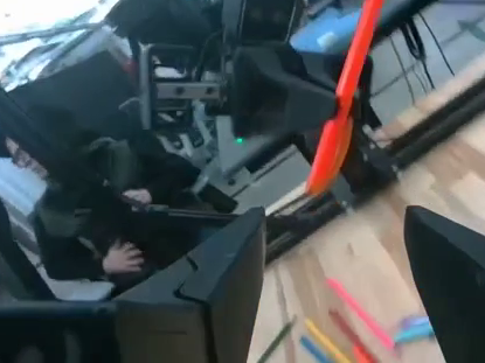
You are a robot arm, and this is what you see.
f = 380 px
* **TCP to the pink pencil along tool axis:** 276mm.
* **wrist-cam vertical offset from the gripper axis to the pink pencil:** Down by 312mm.
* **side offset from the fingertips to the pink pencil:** Right by 81mm.
